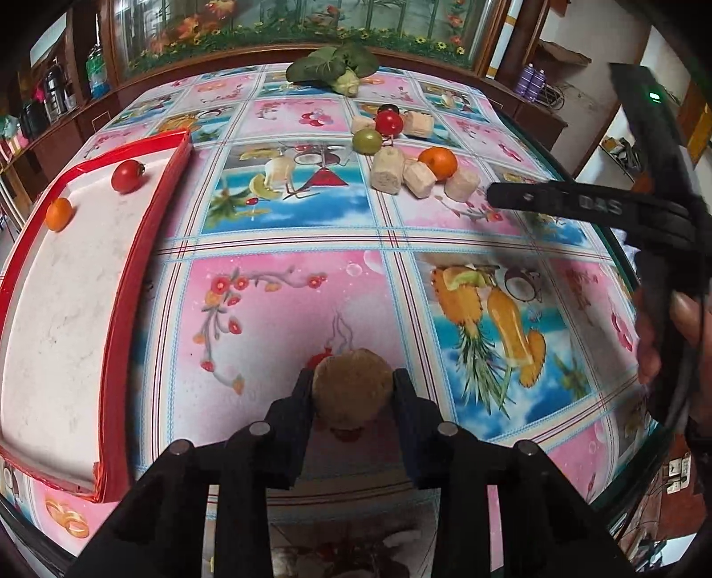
> How do the brown fruit seen at [352, 391] and the worktop seen at [285, 311] compare, which is closer to the camera?
A. the brown fruit
B. the worktop
A. the brown fruit
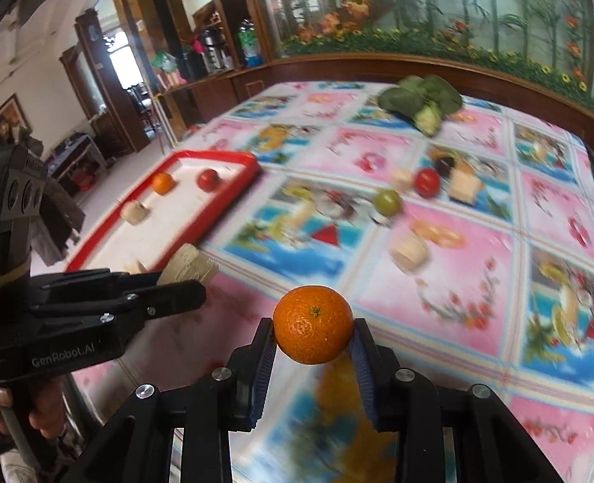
> How do the table seen at [460, 271] and the point at [147, 126] compare, which is closer to the camera?
A. the point at [147, 126]
B. the table seen at [460, 271]
B. the table seen at [460, 271]
